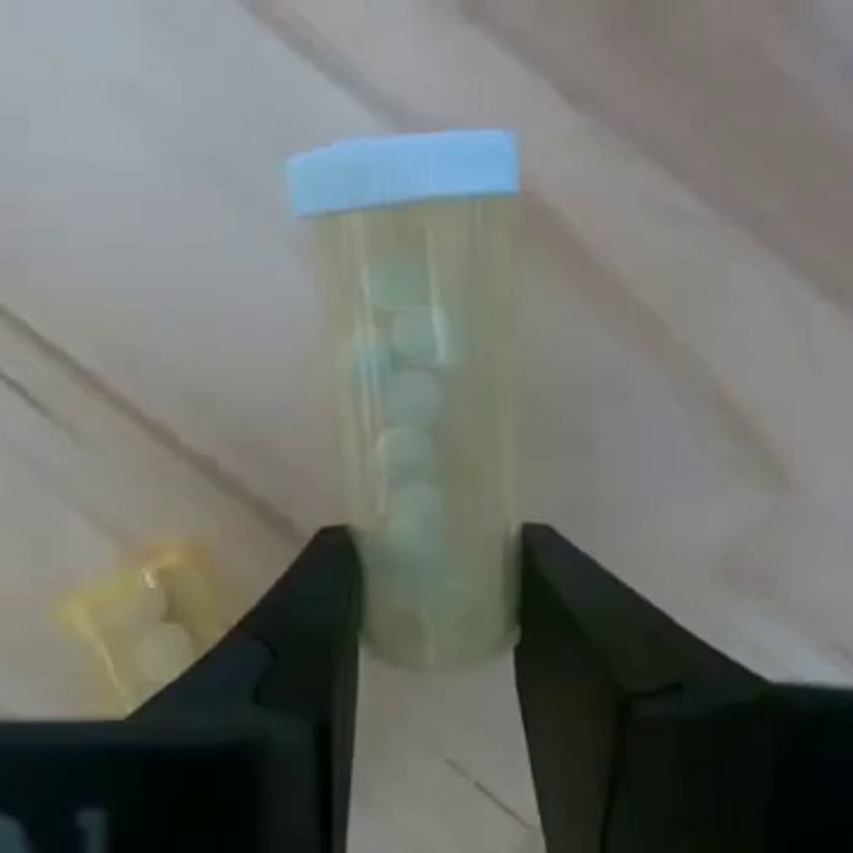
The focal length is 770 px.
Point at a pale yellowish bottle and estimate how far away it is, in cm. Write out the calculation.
Location: (408, 389)
Opposite edges: (401, 136), (432, 666)
Size in pixels = √((432 - 401)² + (666 - 136)²) = 531 px
Physical size ≈ 6.8 cm
Distance from the camera = focal length × physical size / size in pixels = 770 × 6.8 / 531 = 9.9 cm
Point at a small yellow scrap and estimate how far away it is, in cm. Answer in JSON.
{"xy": [138, 610], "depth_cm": 12.7}
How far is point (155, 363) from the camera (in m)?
0.12
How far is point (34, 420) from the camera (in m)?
0.12
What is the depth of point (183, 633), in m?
0.13
